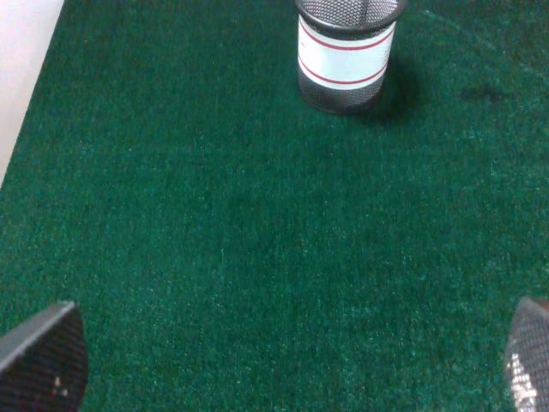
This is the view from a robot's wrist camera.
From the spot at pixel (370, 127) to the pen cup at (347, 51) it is 7.5 cm.
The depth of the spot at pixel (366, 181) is 43.4 cm.
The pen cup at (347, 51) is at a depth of 41.9 cm.
